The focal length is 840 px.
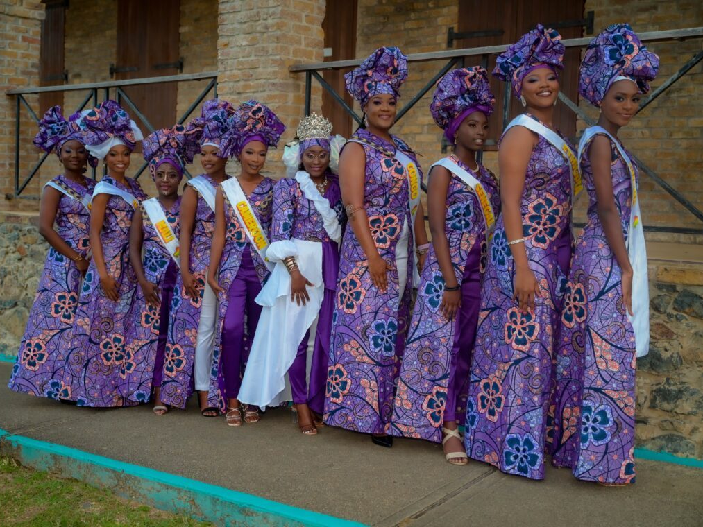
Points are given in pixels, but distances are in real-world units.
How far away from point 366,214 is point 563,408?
140 centimetres

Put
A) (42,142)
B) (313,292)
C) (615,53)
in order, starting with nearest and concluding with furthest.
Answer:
(615,53), (313,292), (42,142)

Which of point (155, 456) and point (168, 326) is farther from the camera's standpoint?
point (168, 326)

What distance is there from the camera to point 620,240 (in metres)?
3.79

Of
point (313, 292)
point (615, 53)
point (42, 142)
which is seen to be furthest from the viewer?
point (42, 142)

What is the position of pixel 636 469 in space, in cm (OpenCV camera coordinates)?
(143, 103, 421)

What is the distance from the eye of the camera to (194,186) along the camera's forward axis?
5.06 metres

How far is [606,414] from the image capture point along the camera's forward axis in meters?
3.79

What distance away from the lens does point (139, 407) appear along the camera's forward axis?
18.0ft

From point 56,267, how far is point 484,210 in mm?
3038

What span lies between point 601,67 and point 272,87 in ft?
9.58

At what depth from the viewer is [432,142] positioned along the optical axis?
8.86 meters

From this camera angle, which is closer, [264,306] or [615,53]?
[615,53]

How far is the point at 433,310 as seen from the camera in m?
4.32

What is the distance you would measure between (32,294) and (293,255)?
4.07 metres

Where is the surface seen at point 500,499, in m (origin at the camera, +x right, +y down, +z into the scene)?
(0.66, 1.06, 3.76)

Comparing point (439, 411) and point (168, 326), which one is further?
point (168, 326)

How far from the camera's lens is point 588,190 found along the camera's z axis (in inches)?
155

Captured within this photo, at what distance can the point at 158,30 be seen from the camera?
1139 centimetres

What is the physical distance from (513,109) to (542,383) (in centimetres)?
479

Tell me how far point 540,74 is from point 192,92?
25.7 ft

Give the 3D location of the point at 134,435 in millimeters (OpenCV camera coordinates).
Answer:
(-1238, 986, 4798)

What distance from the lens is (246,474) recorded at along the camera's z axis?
13.4 ft
